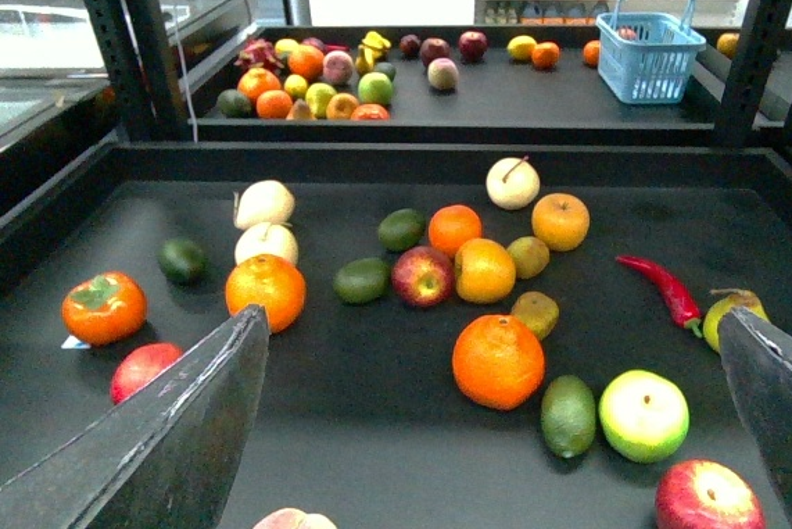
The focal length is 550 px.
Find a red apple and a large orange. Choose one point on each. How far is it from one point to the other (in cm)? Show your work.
Red apple: pixel (423, 276), depth ≈ 71.3 cm
Large orange: pixel (497, 358), depth ≈ 56.9 cm
Difference in the image plane ≈ 10.4 cm
Depth difference = 71.3 - 56.9 = 14.4 cm
Total distance = √(difference in the image plane² + depth difference²) = √(10.4² + 14.4²) = 17.8 cm
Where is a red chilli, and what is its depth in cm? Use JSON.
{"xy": [665, 290], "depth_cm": 74.8}
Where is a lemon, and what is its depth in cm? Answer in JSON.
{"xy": [522, 47], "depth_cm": 172.5}
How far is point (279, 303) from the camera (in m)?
0.67
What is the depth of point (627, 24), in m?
1.62
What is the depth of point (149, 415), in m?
0.07
